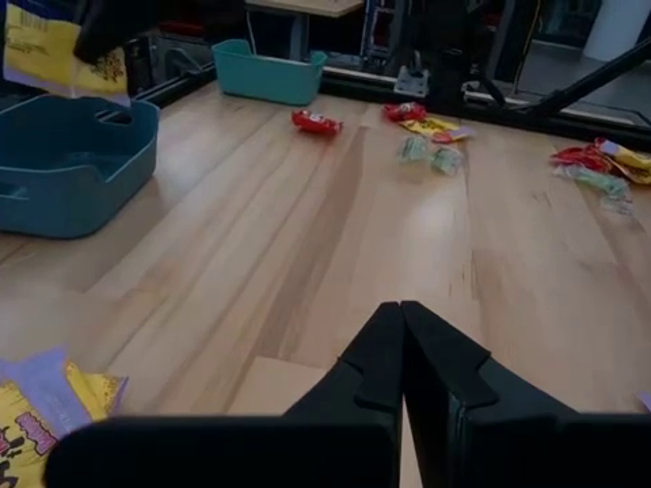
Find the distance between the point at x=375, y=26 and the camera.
343.3 centimeters.
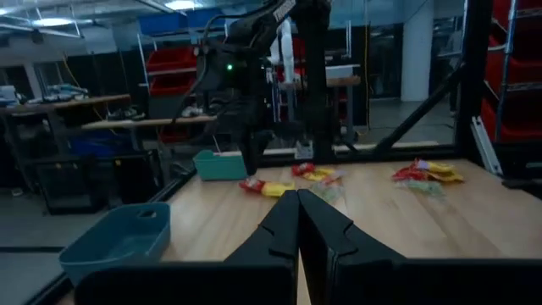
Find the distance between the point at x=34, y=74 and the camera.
406.9 centimeters.
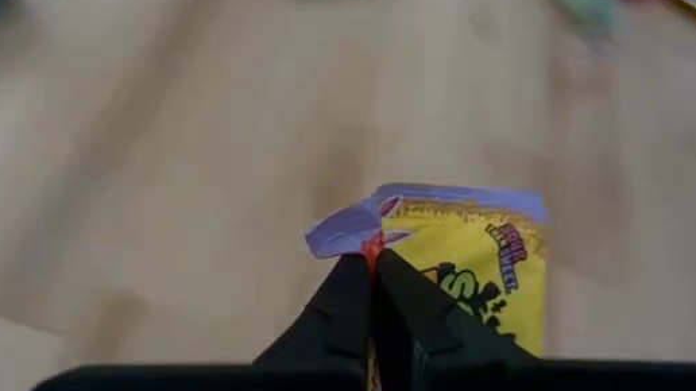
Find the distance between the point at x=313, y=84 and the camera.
28.7 centimeters.
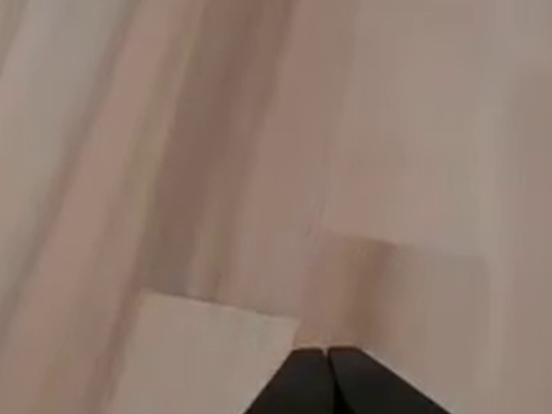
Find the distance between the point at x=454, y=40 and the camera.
24.4 centimeters.
